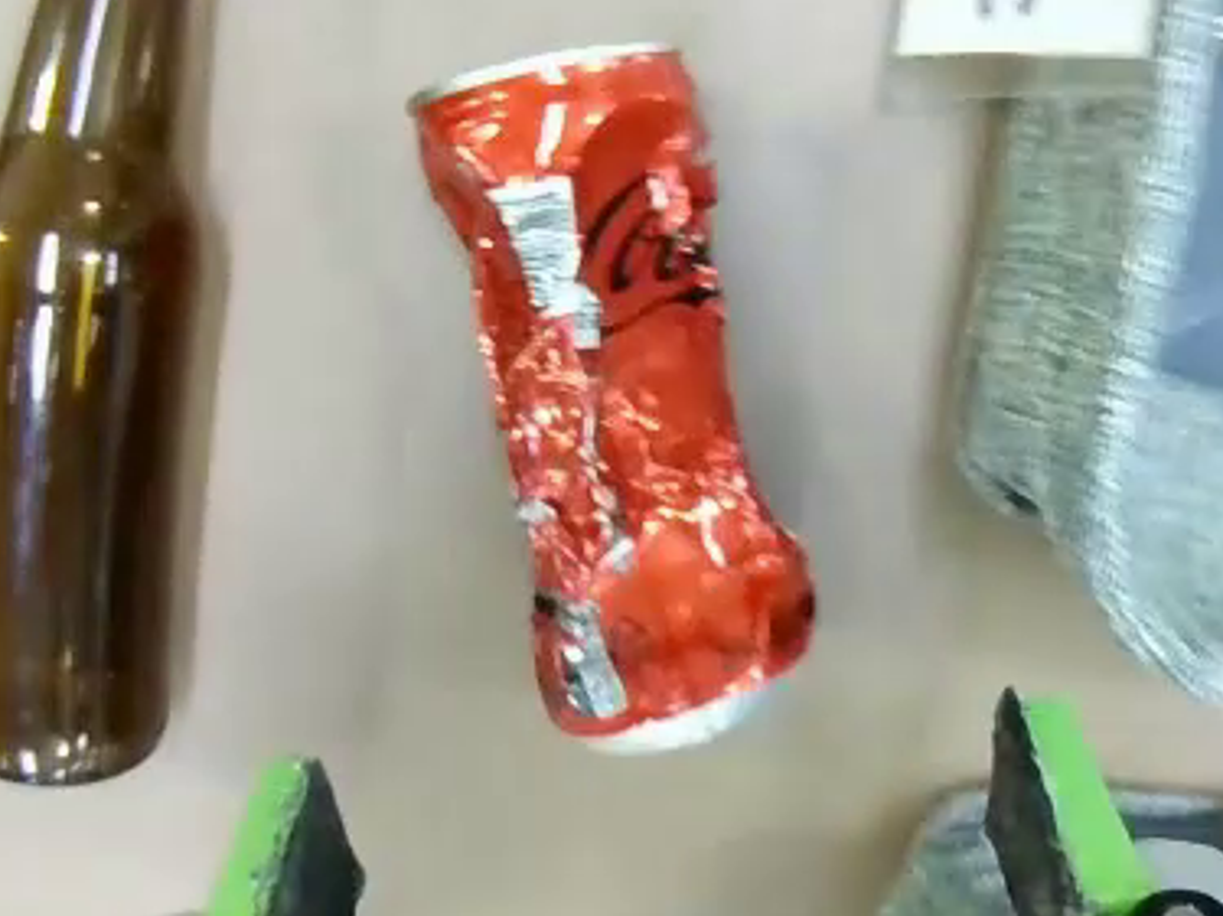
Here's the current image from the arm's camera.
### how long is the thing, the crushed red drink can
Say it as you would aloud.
One hundred twenty-one millimetres.

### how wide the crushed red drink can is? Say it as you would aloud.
Forty-four millimetres.

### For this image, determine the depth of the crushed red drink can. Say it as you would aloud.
Two hundred five millimetres.

